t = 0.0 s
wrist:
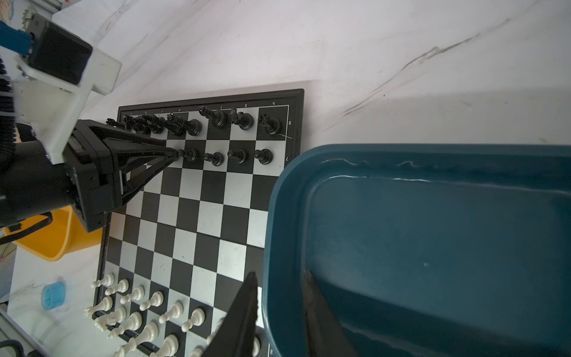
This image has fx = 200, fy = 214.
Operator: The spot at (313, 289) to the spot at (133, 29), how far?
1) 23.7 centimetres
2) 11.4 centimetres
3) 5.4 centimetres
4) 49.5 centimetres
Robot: 4
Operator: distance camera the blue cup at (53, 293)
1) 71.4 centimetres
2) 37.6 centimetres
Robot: 2
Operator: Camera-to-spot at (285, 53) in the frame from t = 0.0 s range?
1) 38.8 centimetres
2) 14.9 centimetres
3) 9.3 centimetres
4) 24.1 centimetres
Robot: 4
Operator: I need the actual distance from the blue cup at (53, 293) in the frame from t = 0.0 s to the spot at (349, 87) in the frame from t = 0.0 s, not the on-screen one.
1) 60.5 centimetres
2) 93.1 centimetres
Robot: 1
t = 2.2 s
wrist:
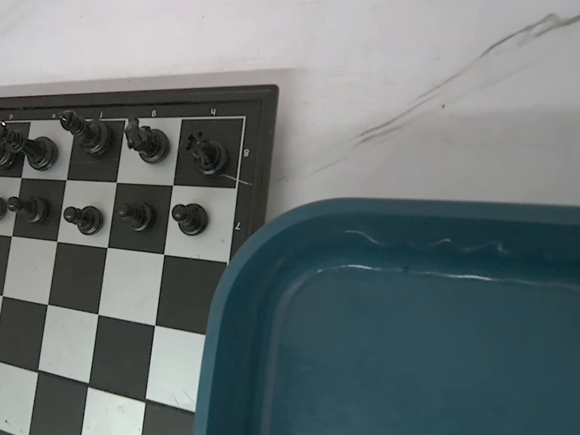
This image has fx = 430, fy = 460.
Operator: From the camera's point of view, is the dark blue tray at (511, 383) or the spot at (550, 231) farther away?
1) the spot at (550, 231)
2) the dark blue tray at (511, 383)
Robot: 2
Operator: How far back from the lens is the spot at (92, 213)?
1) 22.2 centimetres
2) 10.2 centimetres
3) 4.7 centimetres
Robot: 1
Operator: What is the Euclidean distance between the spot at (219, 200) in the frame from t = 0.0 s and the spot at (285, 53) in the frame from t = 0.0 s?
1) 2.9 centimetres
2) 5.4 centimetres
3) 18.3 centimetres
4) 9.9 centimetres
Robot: 3
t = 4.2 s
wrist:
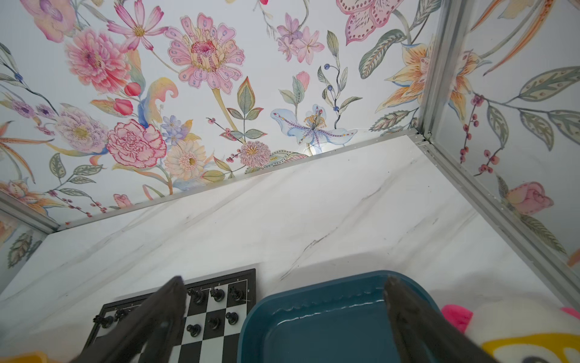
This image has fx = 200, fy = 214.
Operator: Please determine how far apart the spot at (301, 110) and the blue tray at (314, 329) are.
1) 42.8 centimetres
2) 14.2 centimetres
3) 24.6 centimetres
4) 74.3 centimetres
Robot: 1
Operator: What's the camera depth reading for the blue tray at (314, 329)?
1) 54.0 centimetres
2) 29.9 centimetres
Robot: 2
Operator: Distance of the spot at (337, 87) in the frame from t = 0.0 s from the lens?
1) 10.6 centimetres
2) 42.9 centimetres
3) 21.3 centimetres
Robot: 3
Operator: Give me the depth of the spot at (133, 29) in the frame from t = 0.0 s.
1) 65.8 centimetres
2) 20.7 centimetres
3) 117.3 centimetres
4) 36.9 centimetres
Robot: 4
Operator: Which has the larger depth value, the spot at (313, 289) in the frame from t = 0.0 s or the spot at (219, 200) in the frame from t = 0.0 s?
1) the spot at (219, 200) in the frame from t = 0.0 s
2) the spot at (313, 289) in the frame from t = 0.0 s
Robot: 1
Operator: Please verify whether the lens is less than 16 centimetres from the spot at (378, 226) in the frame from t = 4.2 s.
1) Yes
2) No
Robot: 2
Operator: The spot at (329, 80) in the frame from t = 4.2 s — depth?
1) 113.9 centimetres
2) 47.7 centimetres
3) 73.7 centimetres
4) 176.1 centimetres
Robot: 2
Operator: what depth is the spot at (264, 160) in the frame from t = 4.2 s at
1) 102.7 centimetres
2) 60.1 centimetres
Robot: 2
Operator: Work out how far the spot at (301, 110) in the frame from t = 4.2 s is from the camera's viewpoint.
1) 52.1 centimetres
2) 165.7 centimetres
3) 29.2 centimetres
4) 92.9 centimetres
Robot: 1
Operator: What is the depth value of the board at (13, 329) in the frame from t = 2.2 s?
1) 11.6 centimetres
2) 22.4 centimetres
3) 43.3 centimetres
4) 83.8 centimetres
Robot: 2
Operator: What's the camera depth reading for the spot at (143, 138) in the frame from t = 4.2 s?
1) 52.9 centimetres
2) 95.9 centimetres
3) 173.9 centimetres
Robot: 1
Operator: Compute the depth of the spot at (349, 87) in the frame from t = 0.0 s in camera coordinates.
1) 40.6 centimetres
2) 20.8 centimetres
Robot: 2
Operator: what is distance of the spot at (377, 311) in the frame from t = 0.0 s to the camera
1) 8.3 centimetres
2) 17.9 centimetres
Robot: 2
